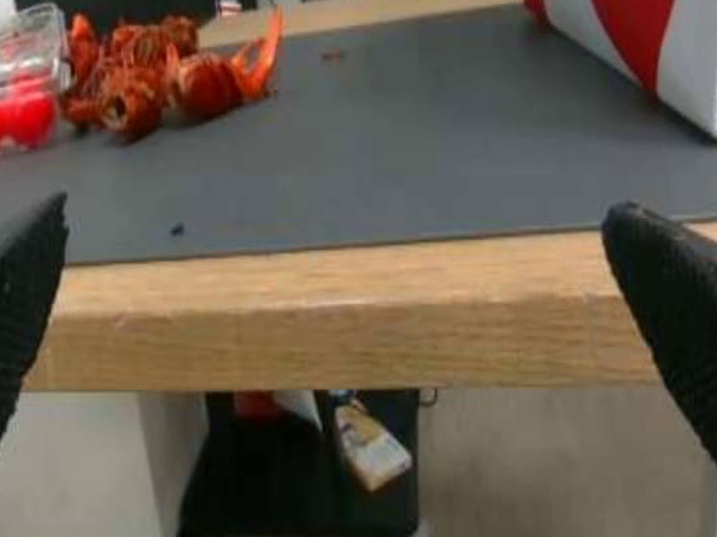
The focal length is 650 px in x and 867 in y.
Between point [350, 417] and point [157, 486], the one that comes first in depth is point [157, 486].
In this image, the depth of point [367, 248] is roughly 21.4 cm.
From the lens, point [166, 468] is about 118.6 cm away.
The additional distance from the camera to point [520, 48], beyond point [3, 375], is 32.7 cm.
